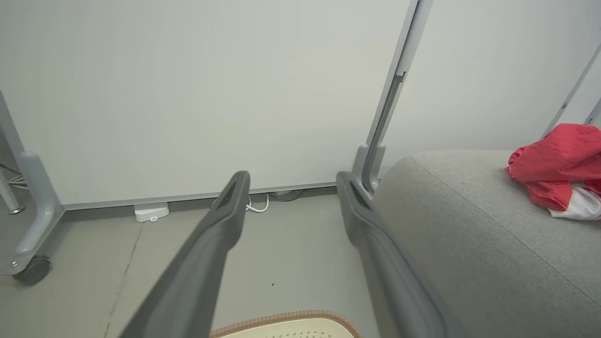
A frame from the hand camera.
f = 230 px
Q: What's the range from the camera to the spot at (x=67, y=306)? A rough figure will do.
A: 0.45m.
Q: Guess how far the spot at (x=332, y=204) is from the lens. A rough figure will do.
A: 0.88m.
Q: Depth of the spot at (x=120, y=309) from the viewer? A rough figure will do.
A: 0.47m.
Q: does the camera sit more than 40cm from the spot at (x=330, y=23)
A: Yes.
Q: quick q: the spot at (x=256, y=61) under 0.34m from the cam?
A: No.
